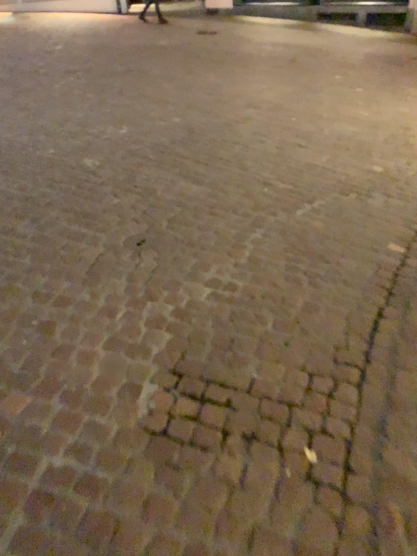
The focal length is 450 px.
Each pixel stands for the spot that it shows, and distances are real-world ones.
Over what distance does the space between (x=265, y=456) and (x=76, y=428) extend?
0.61 meters

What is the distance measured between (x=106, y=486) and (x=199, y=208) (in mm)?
1945

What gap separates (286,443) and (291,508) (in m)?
0.22

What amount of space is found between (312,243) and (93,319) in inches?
51.8

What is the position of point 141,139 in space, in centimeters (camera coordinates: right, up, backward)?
(-60, 121, -414)

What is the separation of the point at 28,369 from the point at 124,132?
3.09 metres

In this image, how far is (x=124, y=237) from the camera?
2596 millimetres

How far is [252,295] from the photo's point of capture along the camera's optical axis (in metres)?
2.15

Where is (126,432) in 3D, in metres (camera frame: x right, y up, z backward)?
(-0.27, -0.52, -1.48)

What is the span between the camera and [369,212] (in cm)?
298

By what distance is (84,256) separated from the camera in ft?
7.88

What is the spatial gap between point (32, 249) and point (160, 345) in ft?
3.48

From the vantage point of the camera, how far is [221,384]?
5.51 ft

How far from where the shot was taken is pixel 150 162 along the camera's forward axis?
3.63m

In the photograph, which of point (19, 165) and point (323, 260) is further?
point (19, 165)

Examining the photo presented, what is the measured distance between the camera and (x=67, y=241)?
254 centimetres

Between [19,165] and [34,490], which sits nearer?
[34,490]

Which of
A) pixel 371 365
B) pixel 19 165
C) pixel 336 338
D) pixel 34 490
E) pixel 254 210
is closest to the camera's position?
pixel 34 490

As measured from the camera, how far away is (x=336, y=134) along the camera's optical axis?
14.7 ft

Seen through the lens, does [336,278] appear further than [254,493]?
Yes

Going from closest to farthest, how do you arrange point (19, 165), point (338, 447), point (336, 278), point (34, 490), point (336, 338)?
1. point (34, 490)
2. point (338, 447)
3. point (336, 338)
4. point (336, 278)
5. point (19, 165)

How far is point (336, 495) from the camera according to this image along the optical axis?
51.4 inches

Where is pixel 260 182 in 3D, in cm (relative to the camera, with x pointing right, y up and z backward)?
(39, 66, -336)
